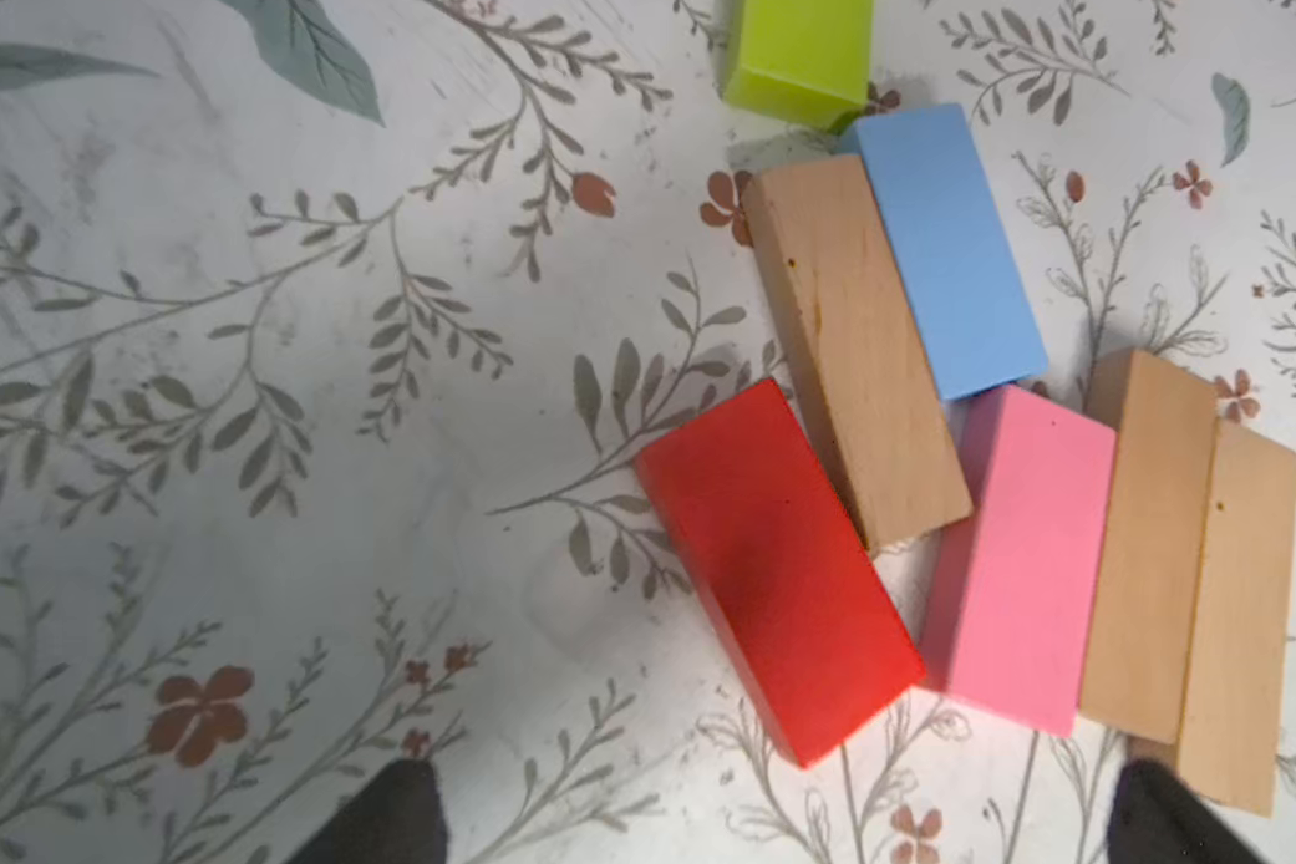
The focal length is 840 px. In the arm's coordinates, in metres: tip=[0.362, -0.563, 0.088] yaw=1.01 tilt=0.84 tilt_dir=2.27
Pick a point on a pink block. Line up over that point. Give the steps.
Pink block: pixel (1016, 558)
Spot straight below the gripper: (656, 730)
Gap right in the picture ≈ 0.068 m
Gap up in the picture ≈ 0.029 m
Picture right, in the arm's axes = (cos(yaw), sin(yaw)) = (cos(1.01), sin(1.01)) = (0.532, 0.847)
Picture up, in the arm's axes = (-sin(yaw), cos(yaw)) = (-0.847, 0.532)
Move = gap right × picture right + gap up × picture up = 0.068 × (0.532, 0.847) + 0.029 × (-0.847, 0.532) = (0.012, 0.073) m
Target = tip + move = (0.362, -0.563) + (0.012, 0.073) = (0.374, -0.490) m
Length of the move = √(0.012² + 0.073²) = 0.074 m
Lined up to begin with (within 0.02 m)? 0.074 ≥ 0.02, so no
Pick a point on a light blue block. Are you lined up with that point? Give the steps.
Light blue block: pixel (975, 319)
Spot straight below the gripper: (656, 730)
Gap right in the picture ≈ 0.061 m
Gap up in the picture ≈ 0.075 m
Picture right, in the arm's axes = (cos(yaw), sin(yaw)) = (cos(1.01), sin(1.01)) = (0.532, 0.847)
Picture up, in the arm's axes = (-sin(yaw), cos(yaw)) = (-0.847, 0.532)
Move = gap right × picture right + gap up × picture up = 0.061 × (0.532, 0.847) + 0.075 × (-0.847, 0.532) = (-0.031, 0.092) m
Target = tip + move = (0.362, -0.563) + (-0.031, 0.092) = (0.331, -0.471) m
Length of the move = √((-0.031)² + 0.092²) = 0.097 m
Lined up (within 0.02 m)? 0.097 ≥ 0.02, so no
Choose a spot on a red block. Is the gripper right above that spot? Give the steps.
Red block: pixel (760, 527)
Spot straight below the gripper: (656, 730)
Gap right in the picture ≈ 0.014 m
Gap up in the picture ≈ 0.034 m
Picture right, in the arm's axes = (cos(yaw), sin(yaw)) = (cos(1.01), sin(1.01)) = (0.532, 0.847)
Picture up, in the arm's axes = (-sin(yaw), cos(yaw)) = (-0.847, 0.532)
Move = gap right × picture right + gap up × picture up = 0.014 × (0.532, 0.847) + 0.034 × (-0.847, 0.532) = (-0.021, 0.030) m
Target = tip + move = (0.362, -0.563) + (-0.021, 0.030) = (0.341, -0.533) m
Length of the move = √((-0.021)² + 0.030²) = 0.037 m
Lined up (within 0.02 m)? 0.037 ≥ 0.02, so no
